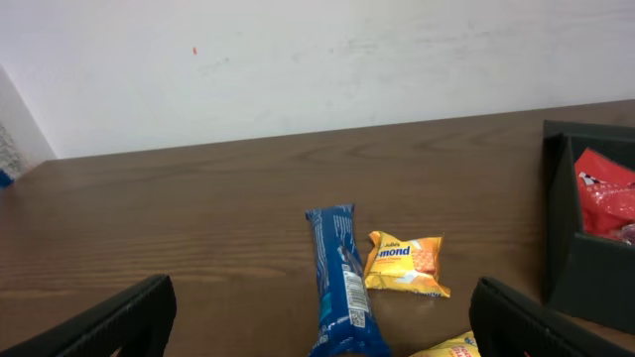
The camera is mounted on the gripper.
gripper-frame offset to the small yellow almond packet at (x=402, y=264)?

In the tool frame, the offset from the fingertips to the small yellow almond packet at (x=402, y=264) is 0.072 m right, 0.116 m down and 0.147 m forward.

